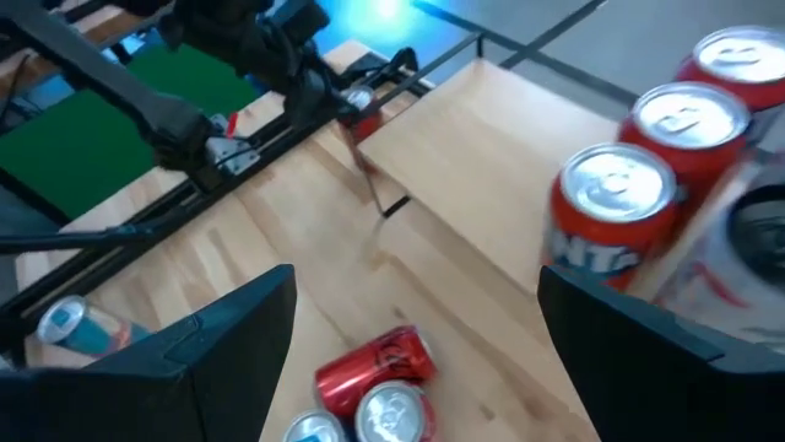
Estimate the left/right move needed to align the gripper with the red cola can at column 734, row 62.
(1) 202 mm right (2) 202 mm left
1
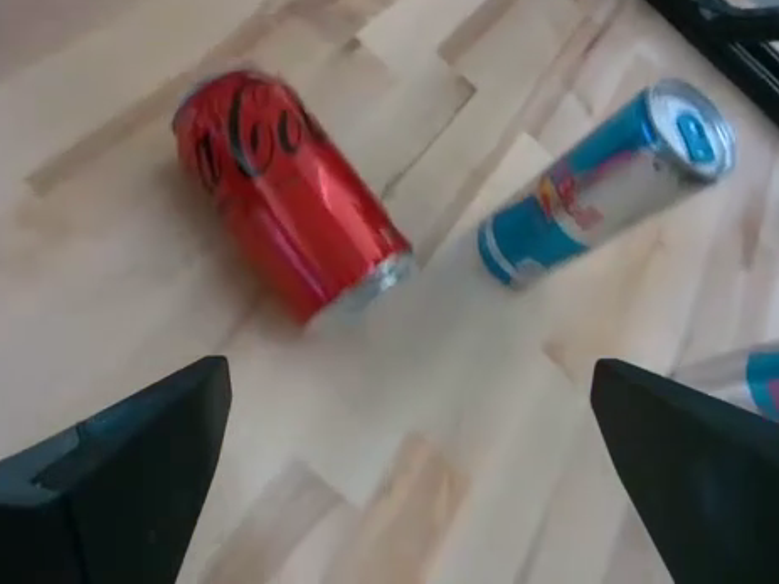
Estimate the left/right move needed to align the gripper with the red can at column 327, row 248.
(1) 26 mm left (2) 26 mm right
1
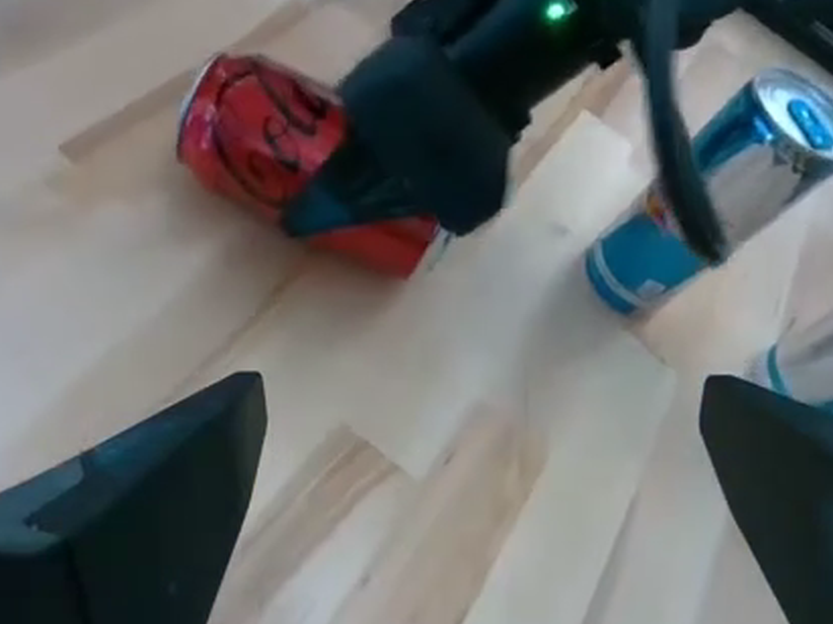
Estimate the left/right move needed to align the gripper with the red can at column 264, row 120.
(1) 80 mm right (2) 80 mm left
2
